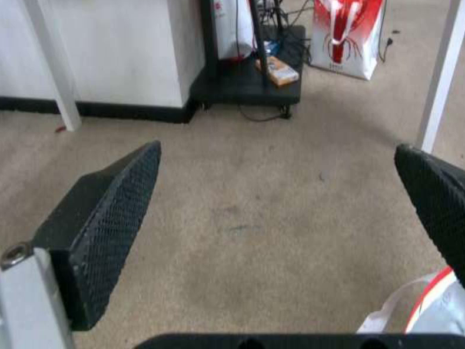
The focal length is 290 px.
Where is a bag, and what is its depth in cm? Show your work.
Position in the image: (348, 3)
Endpoints: (313, 21), (379, 29)
Span in the image = sqrt((379 - 313)^2 + (29 - 21)^2) = 66 px
Actual span ≈ 27.4 cm
Distance from the camera = focal length * actual span / span in the image = 290 * 27.4 / 66 = 120.4 cm
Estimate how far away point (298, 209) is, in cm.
73.3
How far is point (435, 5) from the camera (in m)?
2.016
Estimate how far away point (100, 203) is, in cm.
7.8
